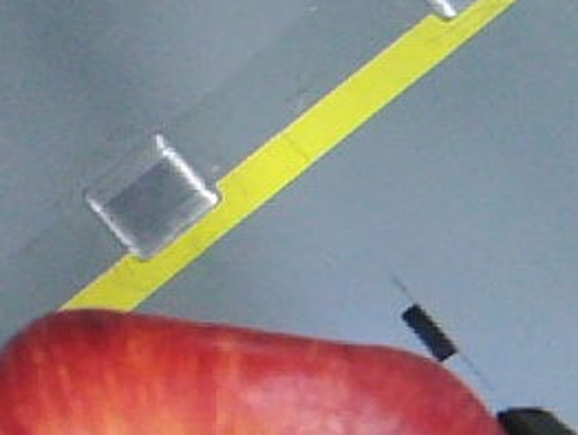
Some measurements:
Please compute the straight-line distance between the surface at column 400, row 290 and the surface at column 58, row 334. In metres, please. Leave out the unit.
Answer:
1.11
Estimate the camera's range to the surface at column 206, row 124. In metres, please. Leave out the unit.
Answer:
1.32
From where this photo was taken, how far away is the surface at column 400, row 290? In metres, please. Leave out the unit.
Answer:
1.20
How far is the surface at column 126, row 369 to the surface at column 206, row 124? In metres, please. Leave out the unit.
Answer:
1.22
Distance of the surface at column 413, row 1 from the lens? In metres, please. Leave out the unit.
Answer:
1.37
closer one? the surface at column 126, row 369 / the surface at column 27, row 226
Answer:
surface at column 126, row 369
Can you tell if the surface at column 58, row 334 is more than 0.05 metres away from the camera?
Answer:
yes
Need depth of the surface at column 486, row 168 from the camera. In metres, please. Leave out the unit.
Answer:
1.26
